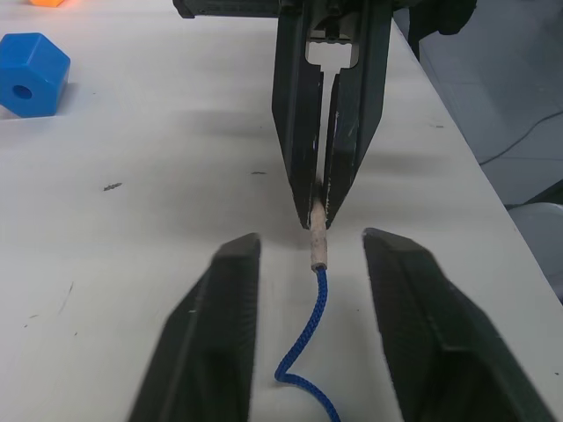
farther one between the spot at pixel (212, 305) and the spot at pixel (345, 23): The spot at pixel (345, 23)
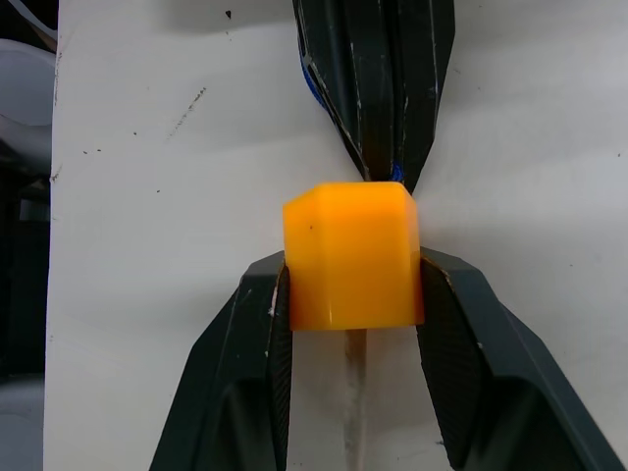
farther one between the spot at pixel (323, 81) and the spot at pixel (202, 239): The spot at pixel (202, 239)
